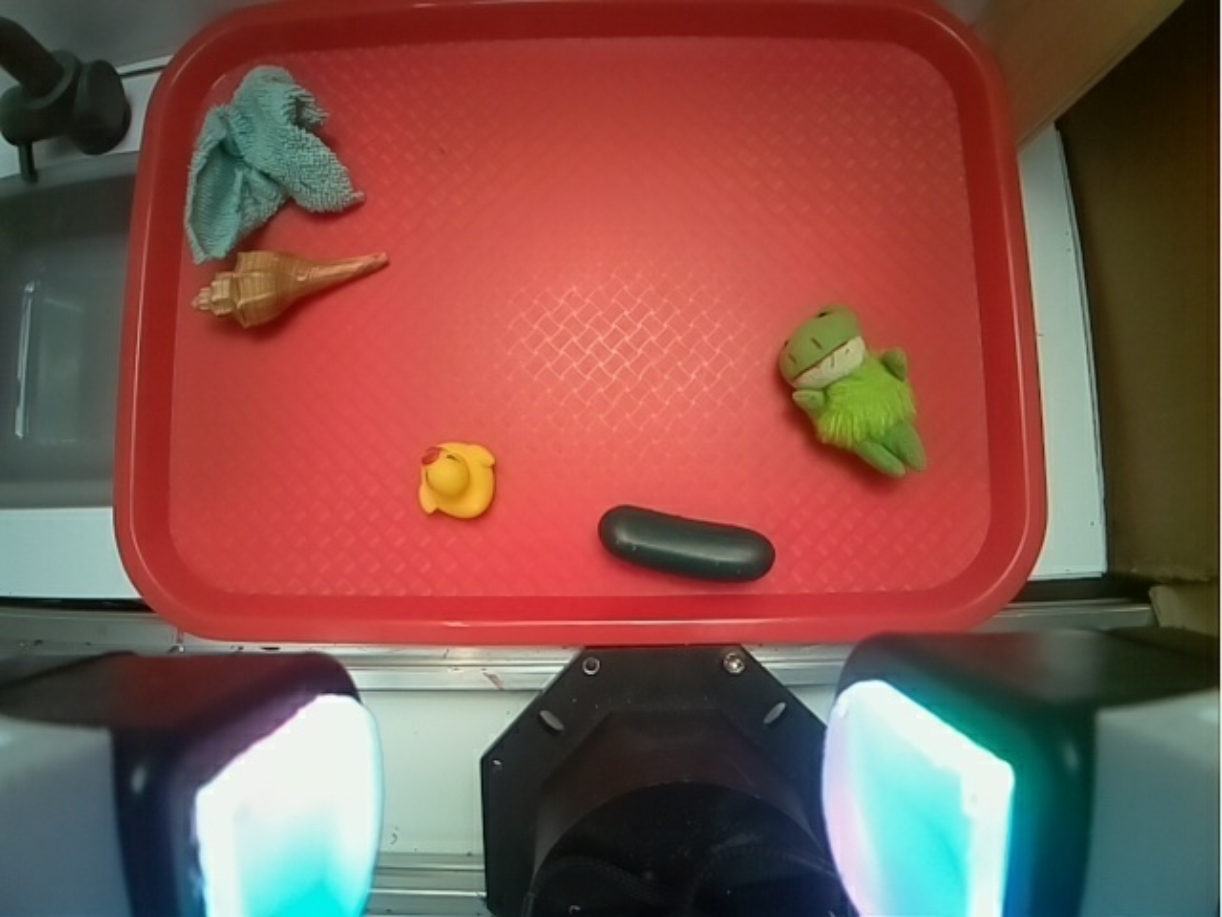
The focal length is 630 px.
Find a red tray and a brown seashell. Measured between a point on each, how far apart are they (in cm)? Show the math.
Red tray: at (571, 190), depth ≈ 33.1 cm
Brown seashell: at (279, 287), depth ≈ 31.6 cm
Gap in the image plane ≈ 15.9 cm
Depth gap = 33.1 − 31.6 = 1.5 cm
Total distance = √(gap in the image plane² + depth gap²) = √(15.9² + 1.5²) = 16.0 cm
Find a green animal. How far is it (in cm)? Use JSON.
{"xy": [854, 386], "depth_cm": 29.2}
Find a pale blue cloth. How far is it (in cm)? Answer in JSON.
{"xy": [260, 159], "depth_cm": 32.2}
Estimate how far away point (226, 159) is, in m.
0.327
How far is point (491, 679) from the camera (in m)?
0.323
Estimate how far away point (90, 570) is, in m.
0.345
